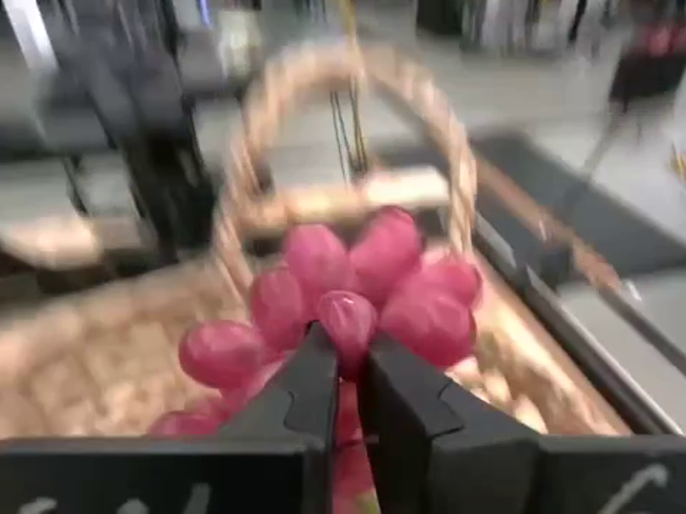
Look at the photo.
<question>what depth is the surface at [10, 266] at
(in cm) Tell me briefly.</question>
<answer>Around 48.8cm.</answer>
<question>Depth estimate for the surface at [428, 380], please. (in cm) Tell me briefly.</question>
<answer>7.6cm, roughly.</answer>
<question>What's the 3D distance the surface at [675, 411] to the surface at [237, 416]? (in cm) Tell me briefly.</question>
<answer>~175.0cm</answer>
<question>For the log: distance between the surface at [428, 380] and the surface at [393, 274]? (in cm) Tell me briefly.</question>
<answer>Around 4.0cm, point to point.</answer>
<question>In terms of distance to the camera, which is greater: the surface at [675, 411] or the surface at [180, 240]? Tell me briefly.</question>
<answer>The surface at [675, 411] sits farther back.</answer>
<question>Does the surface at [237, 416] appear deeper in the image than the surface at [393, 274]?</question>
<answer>No.</answer>
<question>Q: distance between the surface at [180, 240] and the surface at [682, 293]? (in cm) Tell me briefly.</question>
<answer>Just about 212.6cm.</answer>
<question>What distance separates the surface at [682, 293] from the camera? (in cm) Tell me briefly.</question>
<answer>Estimated at 191.1cm.</answer>
